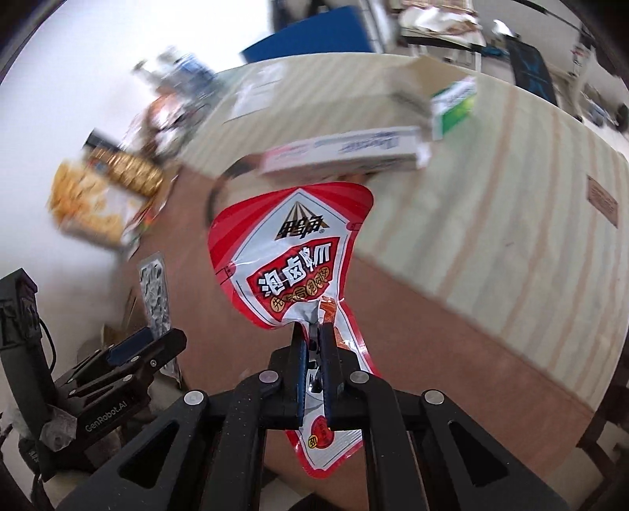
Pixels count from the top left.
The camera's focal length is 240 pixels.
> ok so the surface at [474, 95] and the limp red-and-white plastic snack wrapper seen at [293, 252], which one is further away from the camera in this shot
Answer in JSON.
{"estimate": "surface at [474, 95]"}
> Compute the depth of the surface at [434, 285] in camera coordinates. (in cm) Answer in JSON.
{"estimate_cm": 20.3}
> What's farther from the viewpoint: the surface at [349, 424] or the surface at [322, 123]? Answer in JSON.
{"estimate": "surface at [322, 123]"}
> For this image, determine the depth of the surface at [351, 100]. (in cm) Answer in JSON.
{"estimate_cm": 29.8}
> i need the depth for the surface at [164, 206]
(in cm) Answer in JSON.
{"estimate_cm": 45.6}
